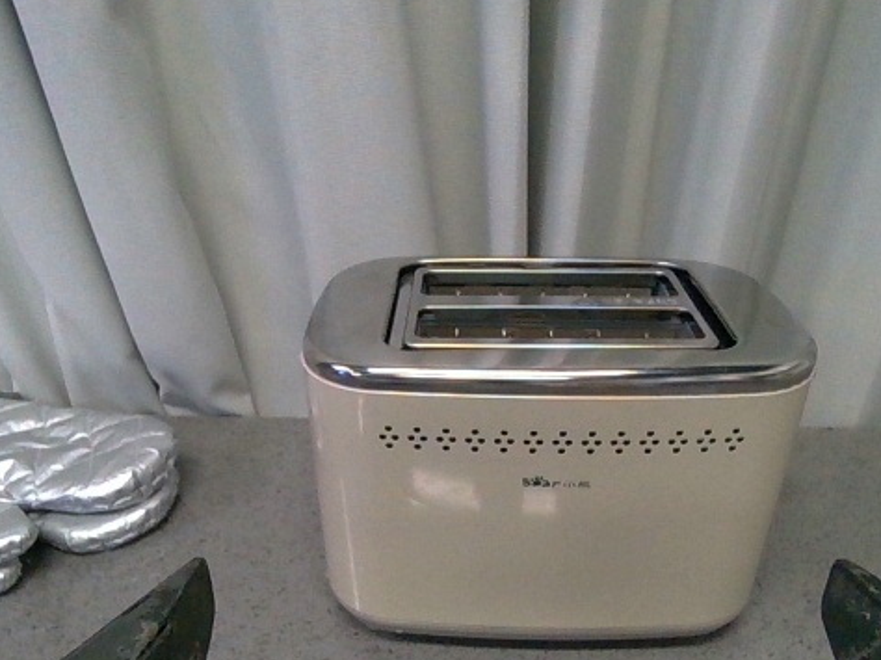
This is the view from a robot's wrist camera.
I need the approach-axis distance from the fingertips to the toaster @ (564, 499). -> 21.2 centimeters
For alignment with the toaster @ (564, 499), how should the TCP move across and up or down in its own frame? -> 4.9 centimeters right; 14.5 centimeters down
